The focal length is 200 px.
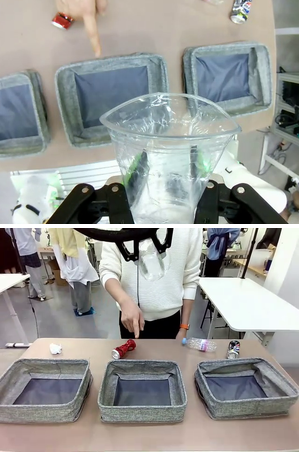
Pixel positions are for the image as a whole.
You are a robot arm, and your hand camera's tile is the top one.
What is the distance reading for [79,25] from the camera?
0.496 metres

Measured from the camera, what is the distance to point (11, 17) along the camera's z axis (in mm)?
437

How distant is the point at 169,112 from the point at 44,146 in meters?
0.445

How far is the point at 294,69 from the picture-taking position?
5.790 feet

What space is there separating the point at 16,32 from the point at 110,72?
317mm

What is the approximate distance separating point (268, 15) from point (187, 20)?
0.356 metres

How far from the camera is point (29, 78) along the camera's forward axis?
42.6 centimetres

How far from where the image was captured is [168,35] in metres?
0.555

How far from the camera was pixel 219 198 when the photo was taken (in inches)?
3.91

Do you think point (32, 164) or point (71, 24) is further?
point (32, 164)

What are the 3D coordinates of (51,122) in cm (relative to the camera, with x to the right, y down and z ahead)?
(-29.5, 3.2, 54.8)

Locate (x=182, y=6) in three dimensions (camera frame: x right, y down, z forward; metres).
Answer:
(0.099, -0.320, 0.540)

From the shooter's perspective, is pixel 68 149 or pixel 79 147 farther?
pixel 68 149

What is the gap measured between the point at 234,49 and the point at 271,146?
181.3 cm

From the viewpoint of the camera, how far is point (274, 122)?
1733 mm

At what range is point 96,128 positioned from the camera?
1.891 ft
